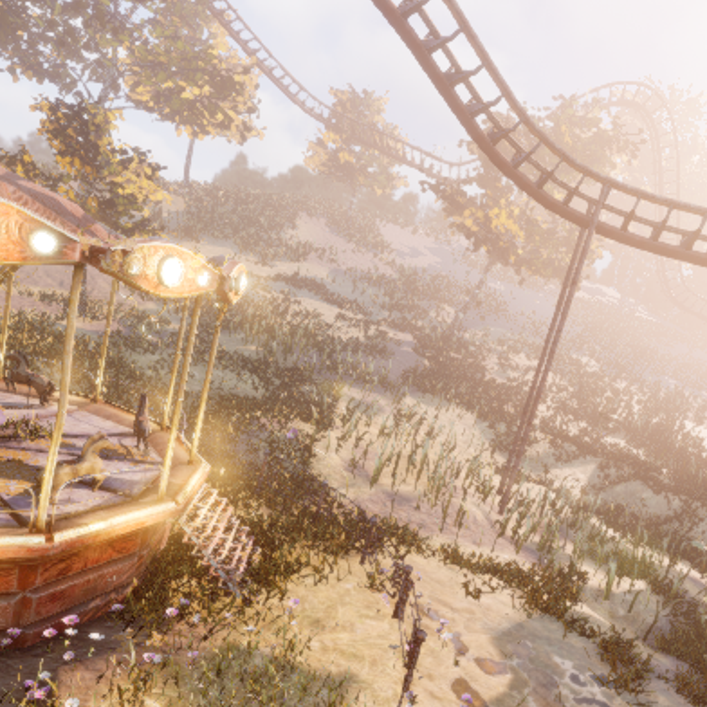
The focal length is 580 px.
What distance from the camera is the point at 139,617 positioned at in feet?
29.8

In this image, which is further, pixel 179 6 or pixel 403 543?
pixel 179 6

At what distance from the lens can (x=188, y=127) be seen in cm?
4694

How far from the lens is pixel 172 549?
425 inches

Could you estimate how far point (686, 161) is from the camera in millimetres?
61998

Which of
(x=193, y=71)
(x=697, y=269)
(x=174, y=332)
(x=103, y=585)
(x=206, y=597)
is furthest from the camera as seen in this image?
(x=697, y=269)

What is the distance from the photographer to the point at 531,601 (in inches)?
424

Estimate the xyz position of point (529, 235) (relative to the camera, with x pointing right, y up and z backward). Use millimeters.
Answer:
(10368, 6741, -33670)

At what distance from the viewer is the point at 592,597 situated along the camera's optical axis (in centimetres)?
1259

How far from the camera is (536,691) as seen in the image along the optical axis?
8.31 metres

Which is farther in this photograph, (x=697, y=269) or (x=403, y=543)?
(x=697, y=269)

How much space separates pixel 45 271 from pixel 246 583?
23990 mm

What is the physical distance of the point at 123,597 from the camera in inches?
366

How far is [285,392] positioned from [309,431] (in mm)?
4545

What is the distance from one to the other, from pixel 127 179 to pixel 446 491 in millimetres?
16645

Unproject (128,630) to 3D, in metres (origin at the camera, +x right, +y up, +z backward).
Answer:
(-3.27, -4.12, -8.63)

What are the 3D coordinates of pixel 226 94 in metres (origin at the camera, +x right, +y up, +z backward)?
(-7.09, 14.94, -38.34)

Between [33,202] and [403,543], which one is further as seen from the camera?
[403,543]

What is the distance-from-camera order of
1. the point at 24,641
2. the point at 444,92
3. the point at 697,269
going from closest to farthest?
the point at 24,641 < the point at 444,92 < the point at 697,269

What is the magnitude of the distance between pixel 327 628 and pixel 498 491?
1015 centimetres

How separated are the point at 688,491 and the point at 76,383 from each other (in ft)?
71.3

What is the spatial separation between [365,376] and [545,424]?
9234mm

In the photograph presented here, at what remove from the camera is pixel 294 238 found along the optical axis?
50175mm
